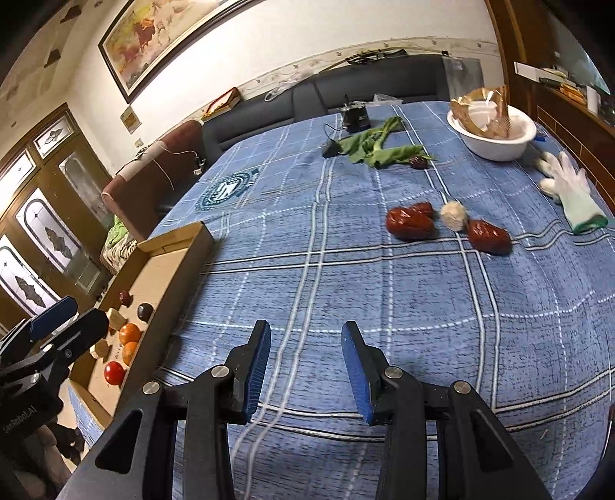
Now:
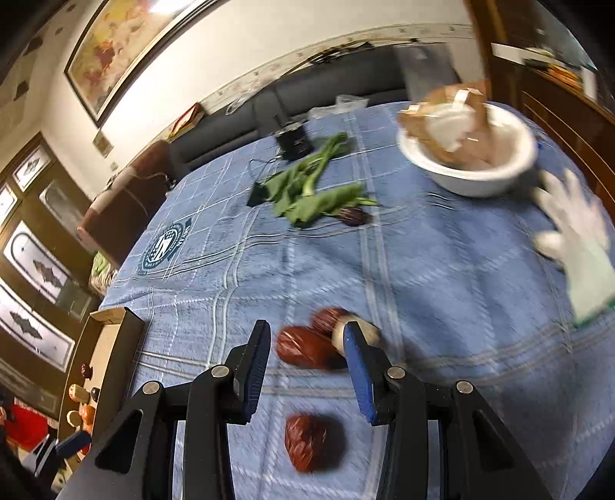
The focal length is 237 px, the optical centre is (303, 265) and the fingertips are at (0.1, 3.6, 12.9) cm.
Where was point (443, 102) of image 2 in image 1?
[476, 98]
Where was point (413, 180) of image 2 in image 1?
[456, 148]
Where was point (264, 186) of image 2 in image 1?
[338, 144]
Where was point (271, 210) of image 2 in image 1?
[347, 159]
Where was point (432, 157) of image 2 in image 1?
[470, 131]
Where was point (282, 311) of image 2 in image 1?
[378, 210]
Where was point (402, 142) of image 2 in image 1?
[449, 120]
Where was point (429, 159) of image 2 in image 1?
[468, 131]
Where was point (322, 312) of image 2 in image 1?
[416, 204]
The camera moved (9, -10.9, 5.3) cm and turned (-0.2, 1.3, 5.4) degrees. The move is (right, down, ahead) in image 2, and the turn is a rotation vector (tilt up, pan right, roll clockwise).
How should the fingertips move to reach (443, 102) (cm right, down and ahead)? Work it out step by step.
Same point in image 1: (476, 98)
Lens distortion: too large to triangulate
Depth ~ 14.6 cm
Right of the camera ~ 12.5 cm
Down from the camera ~ -14.6 cm
Offset = (right, down, depth) - fingertips = (12.5, -14.6, 14.6) - (0.1, 3.6, 12.9) = (12.4, -18.2, 1.7) cm
If I closed now, would that point be between the fingertips? no
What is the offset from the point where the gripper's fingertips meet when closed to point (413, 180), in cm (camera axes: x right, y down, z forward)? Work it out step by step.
Same point in image 1: (456, 148)
Lens distortion: too large to triangulate
Depth ~ 22.8 cm
Right of the camera ~ 12.1 cm
Down from the camera ~ -9.2 cm
Offset = (right, down, depth) - fingertips = (12.1, -9.2, 22.8) - (0.1, 3.6, 12.9) = (12.0, -12.8, 9.9) cm
If I closed now, would that point be between the fingertips? no
